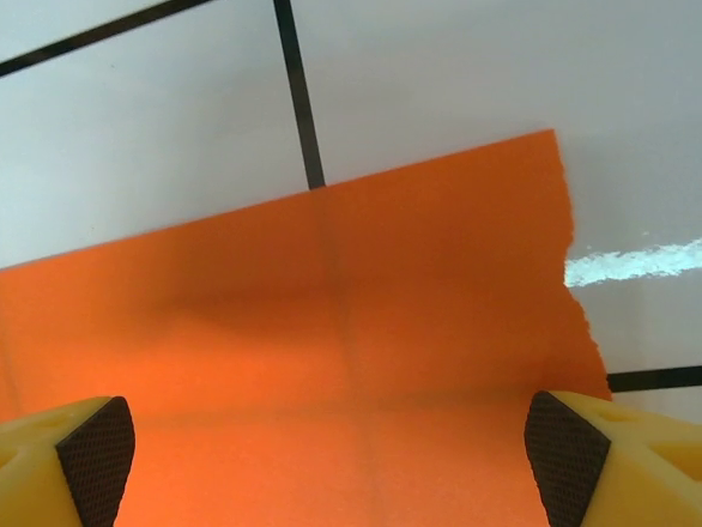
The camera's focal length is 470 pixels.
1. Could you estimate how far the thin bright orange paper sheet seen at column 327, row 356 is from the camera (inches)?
About 4.3 inches.
